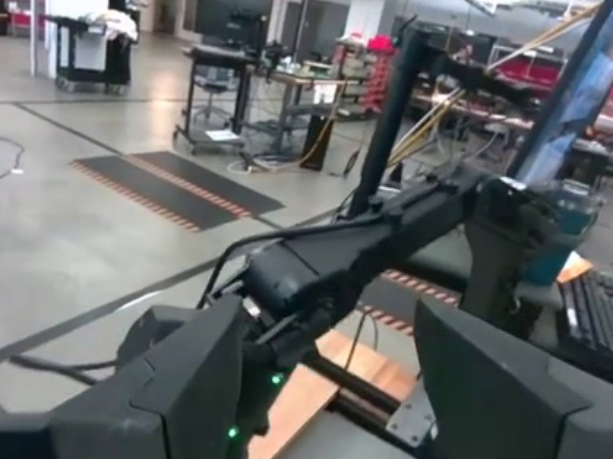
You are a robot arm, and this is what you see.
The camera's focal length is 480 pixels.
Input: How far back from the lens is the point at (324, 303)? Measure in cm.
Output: Approx. 34.5 cm
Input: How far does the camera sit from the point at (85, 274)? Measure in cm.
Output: Approx. 231.0 cm
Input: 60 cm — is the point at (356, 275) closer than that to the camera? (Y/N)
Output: Y
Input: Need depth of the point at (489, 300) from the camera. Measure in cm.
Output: Approx. 51.3 cm
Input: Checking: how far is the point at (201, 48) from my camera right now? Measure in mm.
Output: Approx. 4081 mm
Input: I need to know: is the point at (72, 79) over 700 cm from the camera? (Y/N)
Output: N
